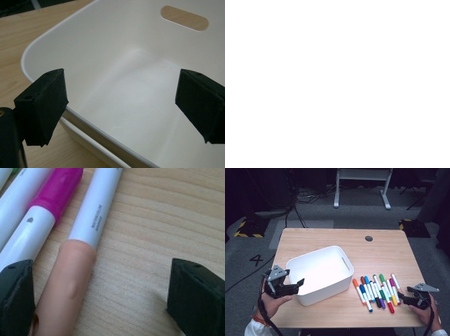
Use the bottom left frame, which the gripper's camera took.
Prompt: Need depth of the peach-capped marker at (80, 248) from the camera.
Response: 10.6 centimetres.

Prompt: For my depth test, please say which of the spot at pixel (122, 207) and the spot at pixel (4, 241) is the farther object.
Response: The spot at pixel (122, 207).

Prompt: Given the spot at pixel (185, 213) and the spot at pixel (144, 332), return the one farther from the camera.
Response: The spot at pixel (185, 213).

